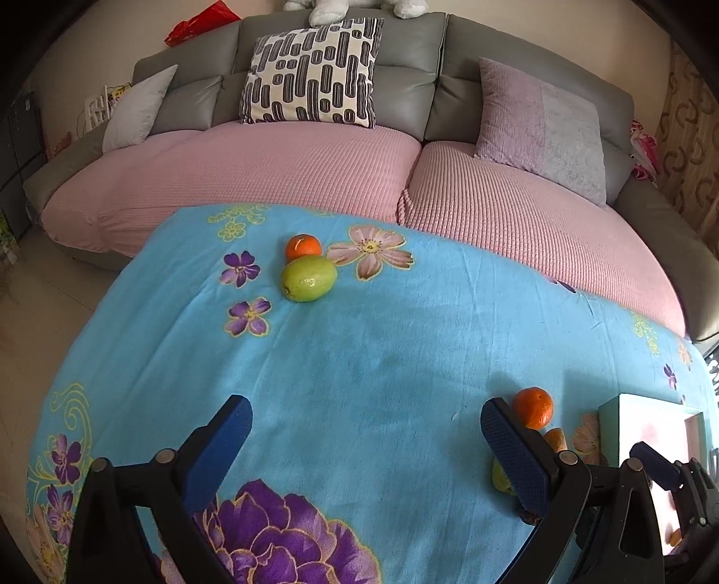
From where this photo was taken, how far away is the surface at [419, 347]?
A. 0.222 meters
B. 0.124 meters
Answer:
A
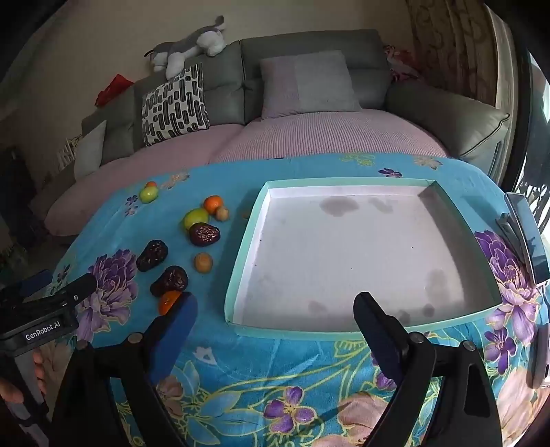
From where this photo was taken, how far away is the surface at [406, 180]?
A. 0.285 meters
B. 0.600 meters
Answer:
A
